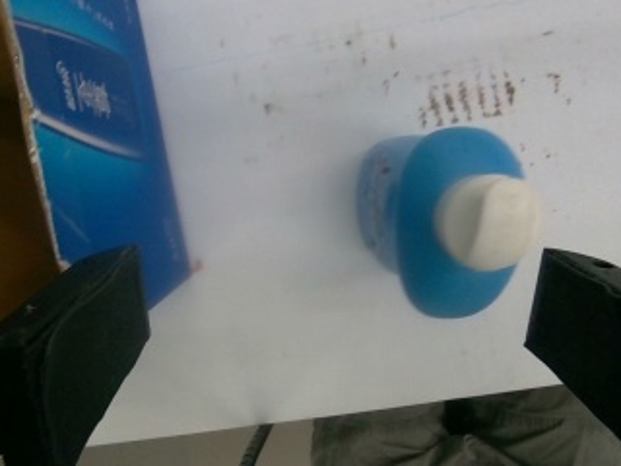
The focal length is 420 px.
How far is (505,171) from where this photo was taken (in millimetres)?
161

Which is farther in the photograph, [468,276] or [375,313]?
[375,313]

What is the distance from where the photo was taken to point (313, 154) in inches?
12.78

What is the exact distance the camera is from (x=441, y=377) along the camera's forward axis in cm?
35.1

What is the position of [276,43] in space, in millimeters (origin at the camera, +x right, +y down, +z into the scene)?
(-26, -141, 313)

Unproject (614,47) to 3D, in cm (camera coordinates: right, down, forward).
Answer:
(22.1, -13.5, 31.4)

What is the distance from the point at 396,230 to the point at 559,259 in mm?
89

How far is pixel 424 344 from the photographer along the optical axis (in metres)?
0.35

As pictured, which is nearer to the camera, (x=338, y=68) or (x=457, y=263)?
(x=457, y=263)

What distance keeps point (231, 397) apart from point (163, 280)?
0.440 feet

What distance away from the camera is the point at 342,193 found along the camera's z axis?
329 mm

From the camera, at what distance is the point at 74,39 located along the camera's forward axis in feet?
0.67

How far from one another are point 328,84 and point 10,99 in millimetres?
227

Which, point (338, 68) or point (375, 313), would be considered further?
point (375, 313)

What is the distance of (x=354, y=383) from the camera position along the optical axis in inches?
13.87

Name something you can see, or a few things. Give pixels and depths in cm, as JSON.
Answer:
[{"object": "bottle", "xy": [439, 222], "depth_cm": 15.1}]

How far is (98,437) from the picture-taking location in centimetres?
36.1

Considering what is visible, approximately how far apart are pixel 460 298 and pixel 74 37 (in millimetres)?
219
